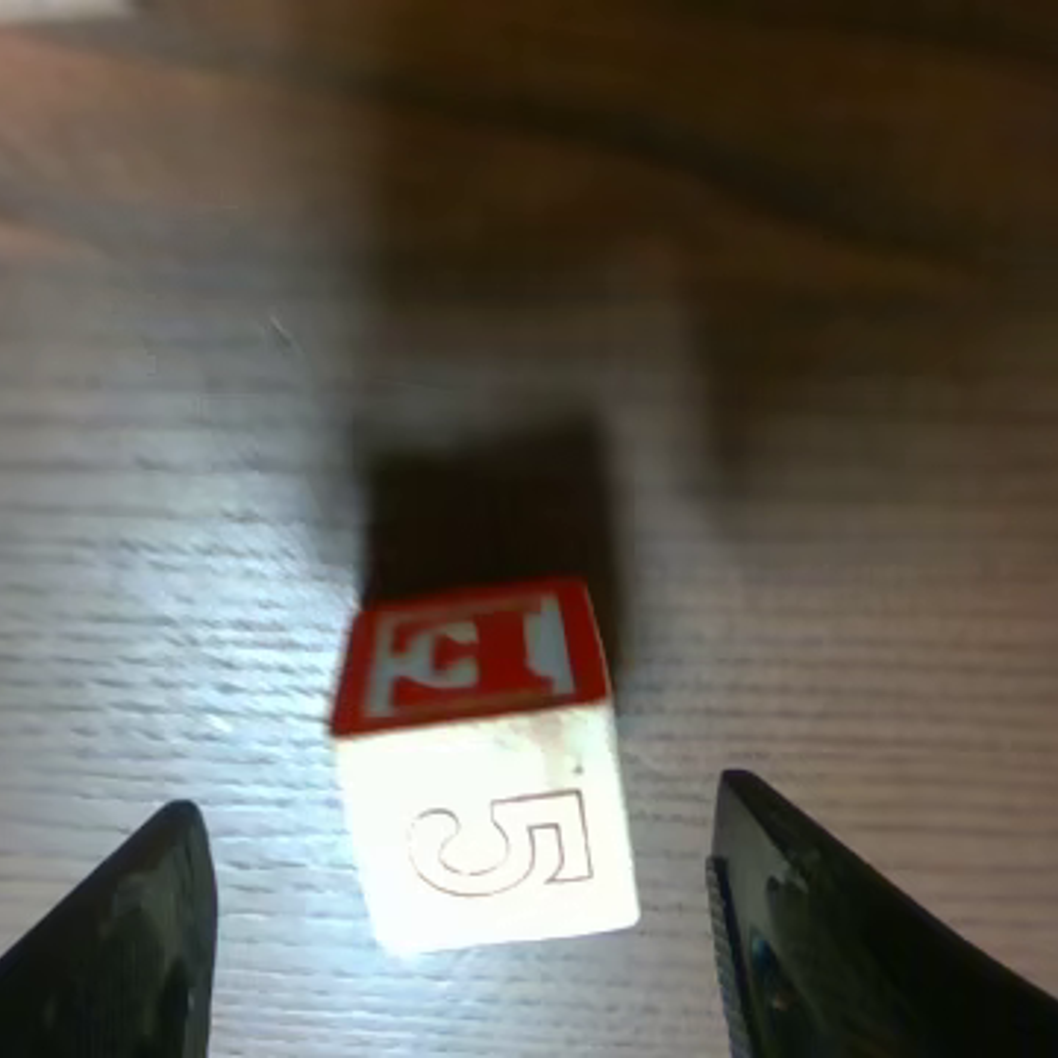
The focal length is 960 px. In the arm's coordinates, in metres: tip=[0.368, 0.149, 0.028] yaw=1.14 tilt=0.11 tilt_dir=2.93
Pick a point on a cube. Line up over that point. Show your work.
Cube: at (483, 771)
Where the gripper would land: (437, 840)
Gap right in the picture ≈ 0.005 m
Gap up in the picture ≈ 0.009 m
Picture right, in the arm's axes = (cos(yaw), sin(yaw)) = (cos(1.14), sin(1.14)) = (0.418, 0.909)
Picture up, in the arm's axes = (-sin(yaw), cos(yaw)) = (-0.909, 0.418)
Move = gap right × picture right + gap up × picture up = 0.005 × (0.418, 0.909) + 0.009 × (-0.909, 0.418) = (-0.006, 0.008) m
Goal = tip + move = (0.368, 0.149) + (-0.006, 0.008) = (0.362, 0.157) m
Distance to move = √((-0.006)² + 0.008²) = 0.010 m
Lined up before the move (within 0.02 m)? 0.010 < 0.02, so yes
